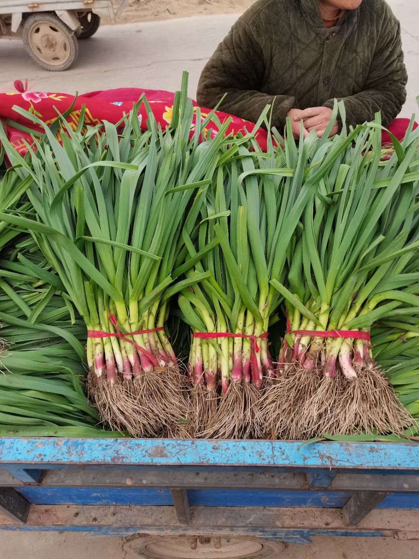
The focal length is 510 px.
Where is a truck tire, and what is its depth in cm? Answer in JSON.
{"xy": [49, 41], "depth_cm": 354.8}
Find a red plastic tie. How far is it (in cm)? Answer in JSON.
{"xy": [329, 333], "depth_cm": 99.4}
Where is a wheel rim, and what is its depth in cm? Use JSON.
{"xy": [49, 43], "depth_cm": 354.5}
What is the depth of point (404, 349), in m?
1.025
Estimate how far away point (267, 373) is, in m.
1.022
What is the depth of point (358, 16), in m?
1.490
